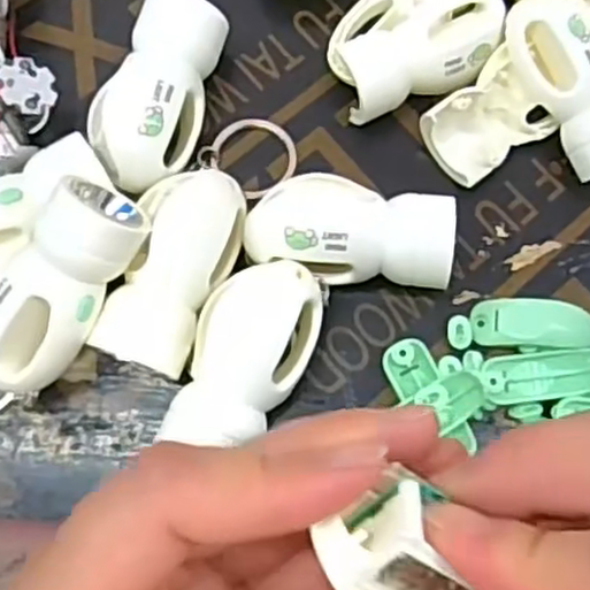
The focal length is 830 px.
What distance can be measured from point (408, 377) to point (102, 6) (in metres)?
0.176

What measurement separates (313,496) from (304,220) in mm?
120

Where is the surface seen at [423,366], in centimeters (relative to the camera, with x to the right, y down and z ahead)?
(4.2, 2.3, 26.7)

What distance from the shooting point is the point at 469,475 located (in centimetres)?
16.0

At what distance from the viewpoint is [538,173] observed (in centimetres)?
28.6

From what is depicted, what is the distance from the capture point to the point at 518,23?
0.902 ft

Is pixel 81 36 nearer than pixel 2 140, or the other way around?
pixel 2 140

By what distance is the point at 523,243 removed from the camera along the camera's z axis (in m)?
0.281

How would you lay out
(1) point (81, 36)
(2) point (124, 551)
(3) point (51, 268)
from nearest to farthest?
(2) point (124, 551) → (3) point (51, 268) → (1) point (81, 36)

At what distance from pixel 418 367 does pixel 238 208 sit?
7.7cm

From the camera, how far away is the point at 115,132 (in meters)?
0.263

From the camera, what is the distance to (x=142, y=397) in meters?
0.272

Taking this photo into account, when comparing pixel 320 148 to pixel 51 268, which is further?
pixel 320 148

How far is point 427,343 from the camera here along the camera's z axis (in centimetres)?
27.3

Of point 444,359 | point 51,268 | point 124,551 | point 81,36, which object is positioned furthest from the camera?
point 81,36

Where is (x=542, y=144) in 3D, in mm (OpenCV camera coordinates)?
(88, -54, 286)

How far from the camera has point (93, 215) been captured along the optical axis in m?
0.237

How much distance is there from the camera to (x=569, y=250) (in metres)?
0.279

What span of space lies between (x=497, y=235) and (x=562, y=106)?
49 millimetres

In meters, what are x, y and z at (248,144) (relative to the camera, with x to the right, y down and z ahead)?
(-0.016, -0.053, 0.291)

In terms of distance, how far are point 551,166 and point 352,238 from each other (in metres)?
0.085

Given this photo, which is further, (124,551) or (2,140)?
(2,140)

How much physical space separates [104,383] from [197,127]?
3.54 inches
